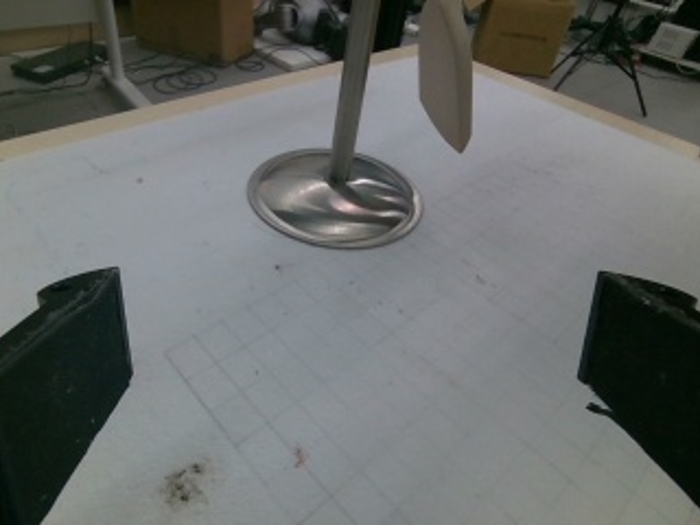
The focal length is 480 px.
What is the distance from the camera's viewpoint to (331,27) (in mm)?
2414

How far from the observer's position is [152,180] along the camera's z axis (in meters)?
0.391

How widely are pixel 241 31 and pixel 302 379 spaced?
238.8 centimetres

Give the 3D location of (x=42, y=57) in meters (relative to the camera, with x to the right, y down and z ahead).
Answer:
(-1.365, -0.911, 1.980)

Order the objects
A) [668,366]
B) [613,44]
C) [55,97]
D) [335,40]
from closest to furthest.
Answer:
[668,366], [55,97], [335,40], [613,44]

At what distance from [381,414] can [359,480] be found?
0.128 feet

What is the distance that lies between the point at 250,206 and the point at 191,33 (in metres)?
2.211

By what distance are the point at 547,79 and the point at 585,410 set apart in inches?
111.88

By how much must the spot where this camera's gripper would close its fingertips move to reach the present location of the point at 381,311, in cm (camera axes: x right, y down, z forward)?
(2.1, 2.5, 20.2)

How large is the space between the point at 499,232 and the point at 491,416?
0.179 m

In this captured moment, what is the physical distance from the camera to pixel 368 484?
229mm

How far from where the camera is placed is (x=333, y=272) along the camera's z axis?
33.9 centimetres

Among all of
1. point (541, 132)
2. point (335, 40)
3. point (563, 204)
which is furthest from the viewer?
point (335, 40)

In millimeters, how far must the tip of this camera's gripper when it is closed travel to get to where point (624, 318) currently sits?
56

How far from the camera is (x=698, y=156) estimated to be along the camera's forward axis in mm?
591

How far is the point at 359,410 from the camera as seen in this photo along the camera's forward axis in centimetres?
25.9

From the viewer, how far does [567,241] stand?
0.410 metres

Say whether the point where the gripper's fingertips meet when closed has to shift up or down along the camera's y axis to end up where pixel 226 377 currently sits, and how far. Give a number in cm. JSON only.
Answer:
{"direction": "down", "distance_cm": 5.7}

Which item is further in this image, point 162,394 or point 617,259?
point 617,259

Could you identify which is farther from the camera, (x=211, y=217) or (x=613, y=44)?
(x=613, y=44)

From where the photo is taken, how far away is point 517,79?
2.312ft

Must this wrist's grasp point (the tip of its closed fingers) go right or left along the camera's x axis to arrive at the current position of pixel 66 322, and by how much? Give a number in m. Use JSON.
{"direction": "left", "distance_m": 0.040}

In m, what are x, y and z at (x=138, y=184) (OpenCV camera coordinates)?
(-0.177, -0.065, 0.383)

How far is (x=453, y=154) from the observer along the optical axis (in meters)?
0.501

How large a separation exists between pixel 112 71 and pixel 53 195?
1787mm

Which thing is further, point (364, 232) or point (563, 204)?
point (563, 204)

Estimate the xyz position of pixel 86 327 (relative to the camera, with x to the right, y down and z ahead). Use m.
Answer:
(-0.040, 0.010, 0.069)
